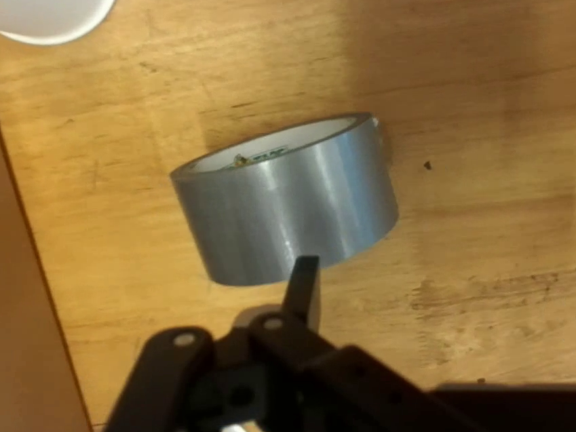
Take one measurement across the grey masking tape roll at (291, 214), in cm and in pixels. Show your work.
Actual span ≈ 8.9 cm
Edge pixels: (192, 234), (387, 171)
Span in pixels = √((387 − 192)² + (234 − 171)²) = 205 px
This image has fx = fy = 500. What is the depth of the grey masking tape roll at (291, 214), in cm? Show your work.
Depth = focal length × actual span ÷ span in pixels = 500 × 8.9 ÷ 205 = 21.7 cm
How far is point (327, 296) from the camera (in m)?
0.30
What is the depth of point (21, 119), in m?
0.27
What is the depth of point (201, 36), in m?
0.25
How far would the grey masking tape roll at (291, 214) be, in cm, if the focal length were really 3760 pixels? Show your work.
Depth = focal length × actual span ÷ span in pixels = 3760 × 8.9 ÷ 205 = 163.2 cm
